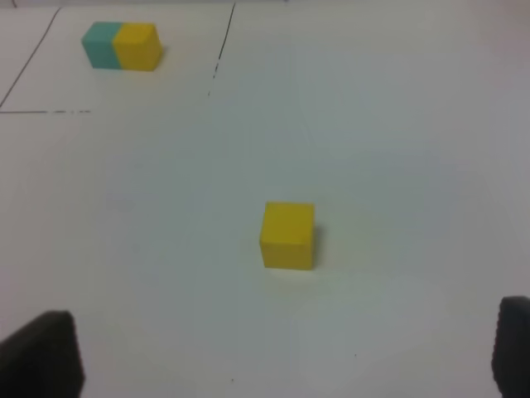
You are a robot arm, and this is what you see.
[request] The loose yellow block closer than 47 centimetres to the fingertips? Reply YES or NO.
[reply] YES
